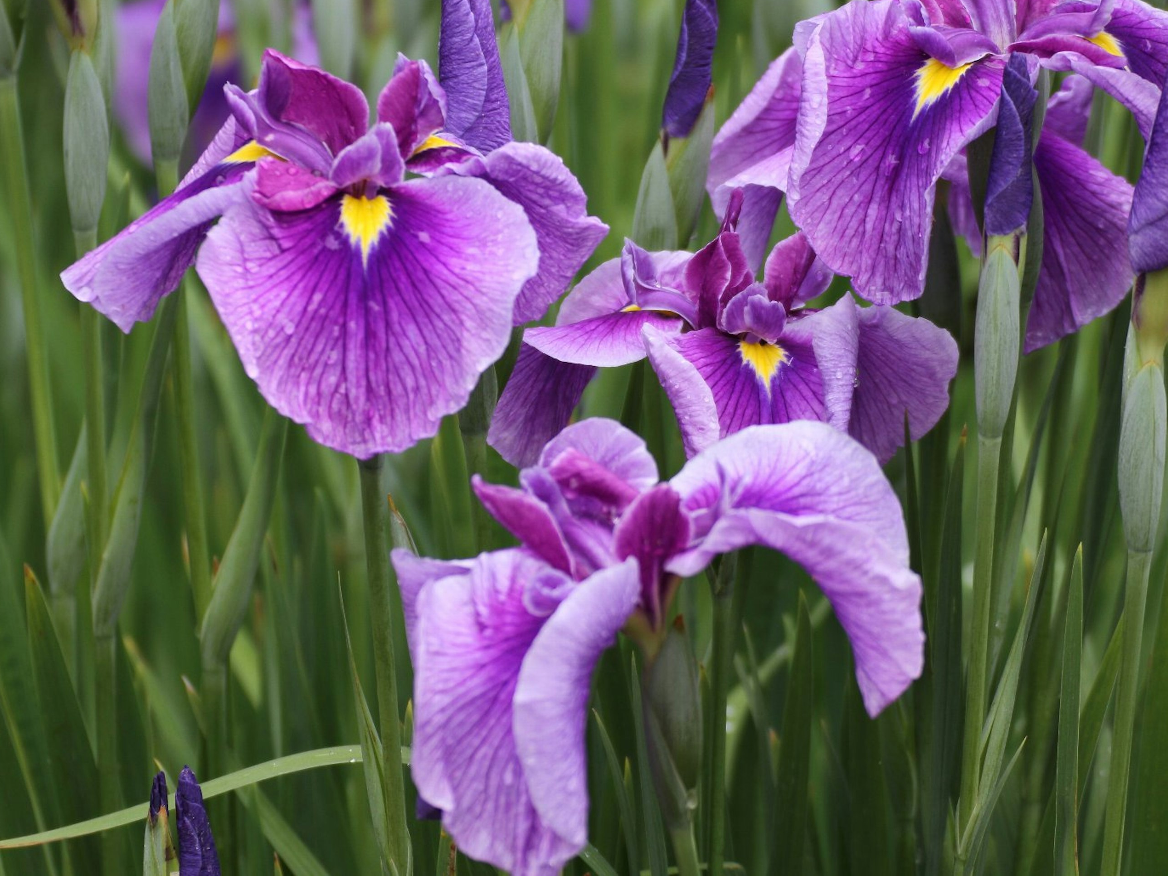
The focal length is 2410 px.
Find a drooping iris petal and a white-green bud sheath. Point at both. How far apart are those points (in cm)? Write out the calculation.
Drooping iris petal: pixel (373, 305), depth ≈ 58.8 cm
White-green bud sheath: pixel (996, 334), depth ≈ 61.4 cm
Offset across the image ≈ 15.6 cm
Depth offset = 61.4 - 58.8 = 2.6 cm
Distance = √(offset across the image² + depth offset²) = √(15.6² + 2.6²) = 15.8 cm
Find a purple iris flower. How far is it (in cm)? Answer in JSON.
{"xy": [356, 244], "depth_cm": 59.9}
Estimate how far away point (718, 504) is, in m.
0.56
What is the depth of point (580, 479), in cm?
56.9
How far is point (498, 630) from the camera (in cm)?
54.9
